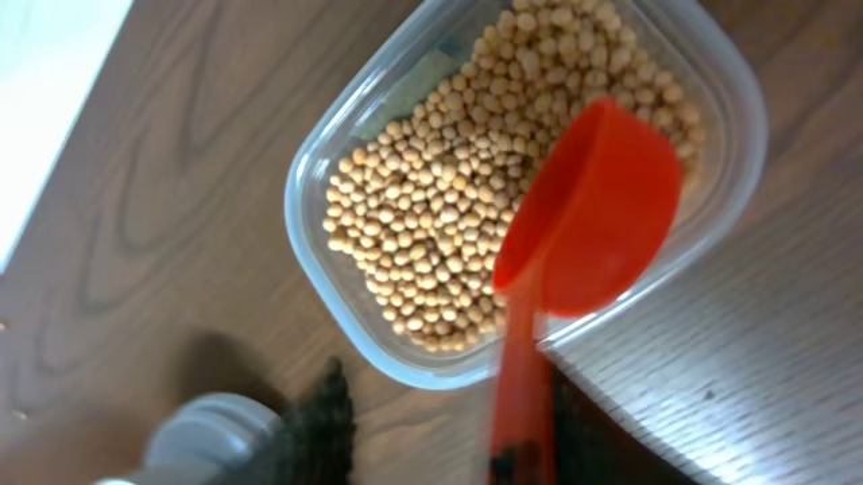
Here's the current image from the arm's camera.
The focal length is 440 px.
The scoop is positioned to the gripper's right.
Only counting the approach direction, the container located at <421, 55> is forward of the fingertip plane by ninety-nine millimetres.
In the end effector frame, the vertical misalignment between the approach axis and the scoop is twenty-seven millimetres up.
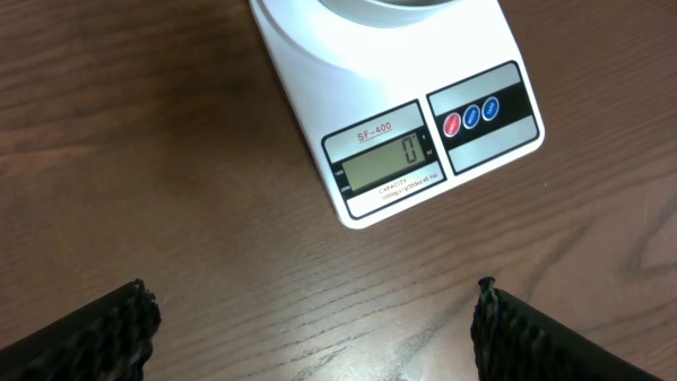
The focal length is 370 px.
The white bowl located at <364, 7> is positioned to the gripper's right.
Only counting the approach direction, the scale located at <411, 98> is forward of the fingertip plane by one hundred fifty-eight millimetres.
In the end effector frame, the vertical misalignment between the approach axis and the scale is sixteen millimetres up.
